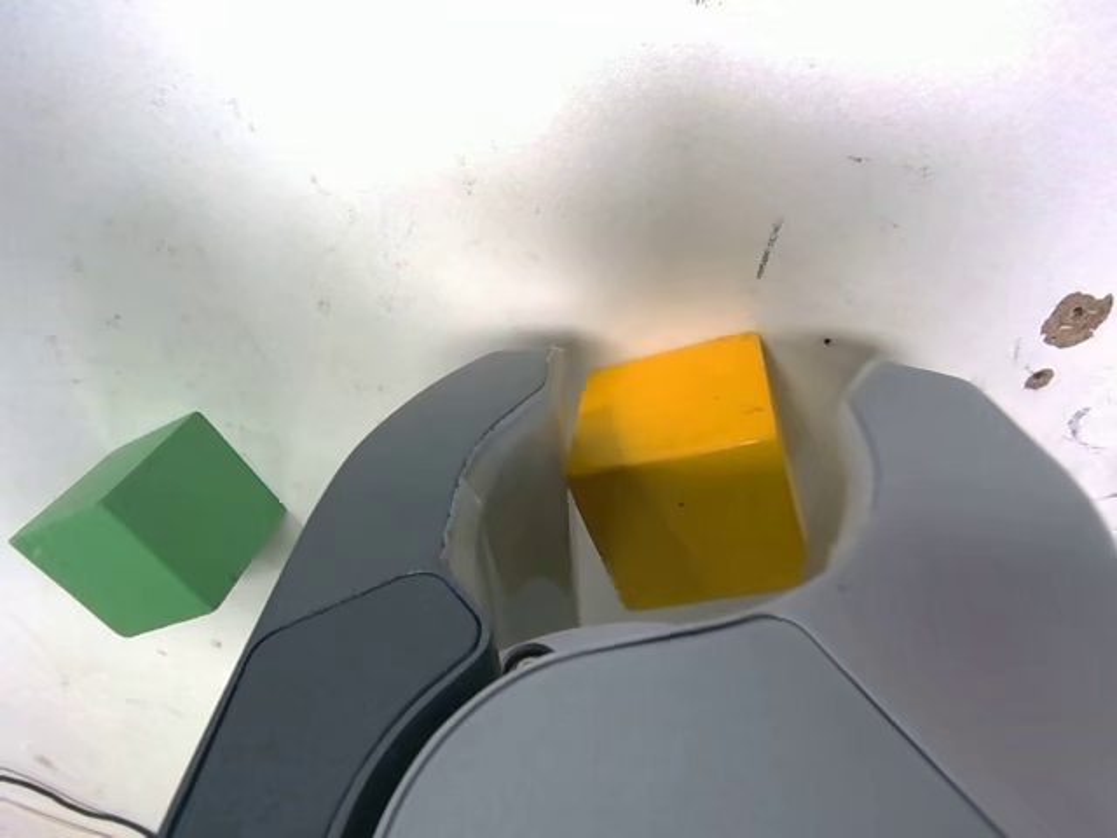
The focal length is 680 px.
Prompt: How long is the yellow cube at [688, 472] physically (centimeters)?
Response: Looks like 5.4cm.

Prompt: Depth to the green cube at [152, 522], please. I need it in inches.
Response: About 6.6in from the camera.

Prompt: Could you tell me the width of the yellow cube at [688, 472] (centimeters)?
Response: 3.9cm or so.

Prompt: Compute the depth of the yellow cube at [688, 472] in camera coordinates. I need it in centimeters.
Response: It's about 12.0cm away.

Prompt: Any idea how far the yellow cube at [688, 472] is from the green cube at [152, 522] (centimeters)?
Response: About 13.3cm apart.

